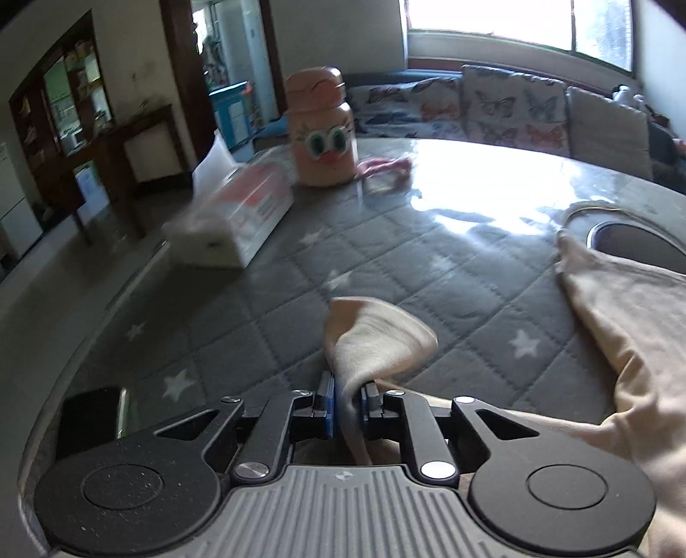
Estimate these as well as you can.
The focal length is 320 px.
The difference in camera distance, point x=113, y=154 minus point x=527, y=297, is one thousand five hundred thirty-seven millimetres.
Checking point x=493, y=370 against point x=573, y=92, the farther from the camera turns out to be point x=573, y=92.
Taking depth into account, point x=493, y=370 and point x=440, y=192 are two hundred forty millimetres apart.
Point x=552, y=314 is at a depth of two hundred two millimetres.
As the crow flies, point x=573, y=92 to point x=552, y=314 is one thousand eight hundred twenty-four millimetres.
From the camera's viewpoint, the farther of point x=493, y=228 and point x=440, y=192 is point x=440, y=192.
